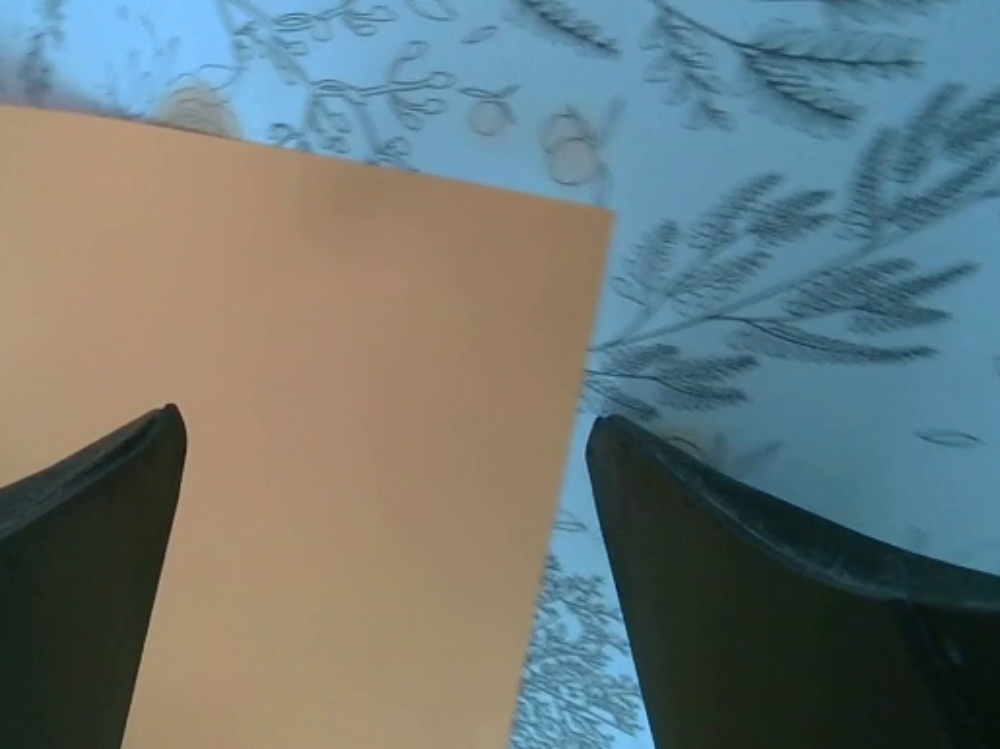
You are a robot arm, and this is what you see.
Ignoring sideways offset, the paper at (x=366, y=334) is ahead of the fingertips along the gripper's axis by 3.5 cm.
